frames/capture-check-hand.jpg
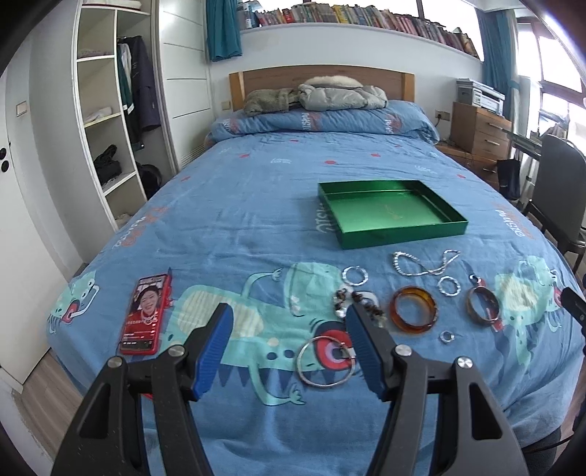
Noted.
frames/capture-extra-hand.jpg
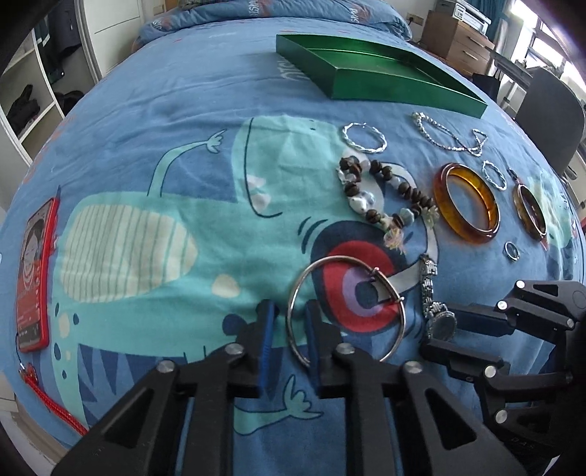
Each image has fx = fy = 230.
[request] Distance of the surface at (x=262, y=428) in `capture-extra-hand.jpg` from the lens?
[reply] approx. 8.7 centimetres
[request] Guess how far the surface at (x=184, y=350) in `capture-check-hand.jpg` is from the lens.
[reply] approx. 7.3 centimetres
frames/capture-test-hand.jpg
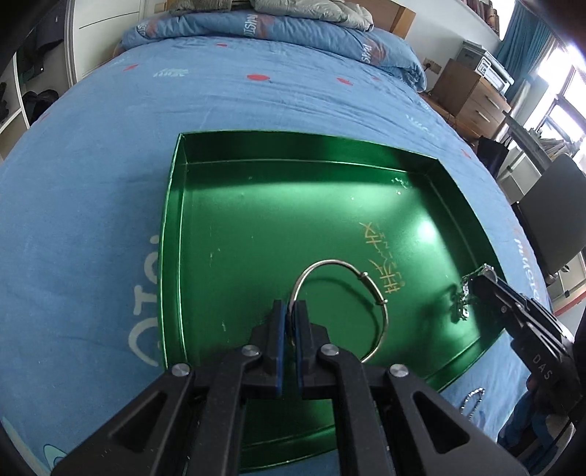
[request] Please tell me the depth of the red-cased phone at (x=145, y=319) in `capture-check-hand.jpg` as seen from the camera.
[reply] approx. 29.6 centimetres
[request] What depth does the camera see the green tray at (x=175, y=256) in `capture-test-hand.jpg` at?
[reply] approx. 12.6 centimetres
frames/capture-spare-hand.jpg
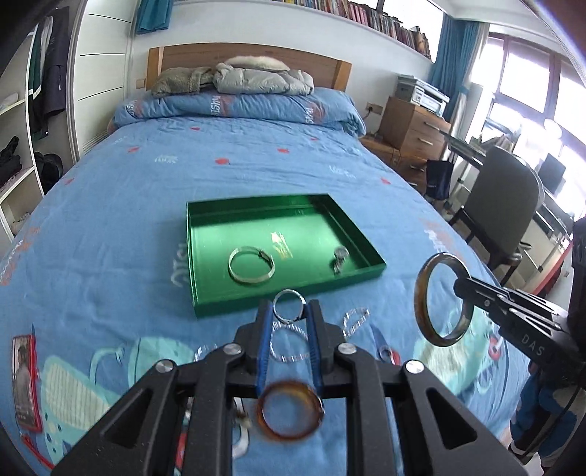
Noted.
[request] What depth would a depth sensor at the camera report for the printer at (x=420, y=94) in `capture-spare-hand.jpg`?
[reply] approx. 129.1 centimetres
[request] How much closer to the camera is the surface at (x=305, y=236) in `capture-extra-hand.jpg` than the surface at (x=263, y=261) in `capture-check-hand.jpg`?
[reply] 24.7 centimetres
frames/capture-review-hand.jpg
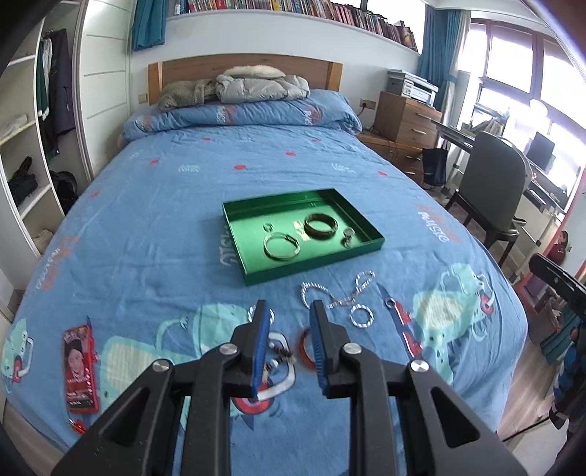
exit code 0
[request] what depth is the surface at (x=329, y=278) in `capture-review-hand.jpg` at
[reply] approx. 39.7 centimetres
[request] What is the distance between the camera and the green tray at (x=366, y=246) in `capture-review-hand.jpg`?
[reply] approx. 43.4 centimetres
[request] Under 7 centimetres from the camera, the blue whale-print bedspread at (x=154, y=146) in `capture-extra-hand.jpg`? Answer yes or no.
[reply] no
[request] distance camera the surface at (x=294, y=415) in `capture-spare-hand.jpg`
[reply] approx. 20.0 centimetres
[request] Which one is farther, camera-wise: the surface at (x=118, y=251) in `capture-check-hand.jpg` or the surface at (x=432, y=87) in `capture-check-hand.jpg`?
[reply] the surface at (x=432, y=87) in `capture-check-hand.jpg`
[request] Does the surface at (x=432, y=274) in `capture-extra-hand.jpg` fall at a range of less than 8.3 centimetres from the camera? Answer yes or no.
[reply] no
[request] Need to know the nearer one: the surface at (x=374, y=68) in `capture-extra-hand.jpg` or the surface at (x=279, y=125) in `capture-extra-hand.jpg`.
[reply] the surface at (x=279, y=125) in `capture-extra-hand.jpg`
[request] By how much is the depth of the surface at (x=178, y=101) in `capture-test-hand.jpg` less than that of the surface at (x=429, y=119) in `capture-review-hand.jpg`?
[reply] 124.1 centimetres
